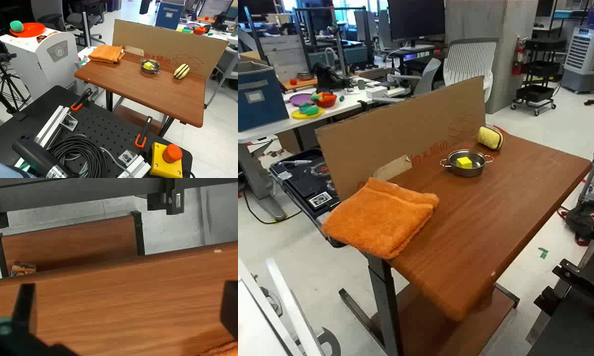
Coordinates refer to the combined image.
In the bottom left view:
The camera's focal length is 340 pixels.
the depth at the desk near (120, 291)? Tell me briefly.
In camera coordinates, the desk near (120, 291) has a depth of 542 mm.
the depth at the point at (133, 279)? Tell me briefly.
In camera coordinates, the point at (133, 279) has a depth of 541 mm.
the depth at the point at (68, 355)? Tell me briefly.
In camera coordinates, the point at (68, 355) has a depth of 93 mm.
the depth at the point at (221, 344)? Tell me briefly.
In camera coordinates, the point at (221, 344) has a depth of 598 mm.
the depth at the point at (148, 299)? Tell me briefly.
In camera coordinates, the point at (148, 299) has a depth of 554 mm.
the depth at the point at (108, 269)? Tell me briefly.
In camera coordinates, the point at (108, 269) has a depth of 531 mm.
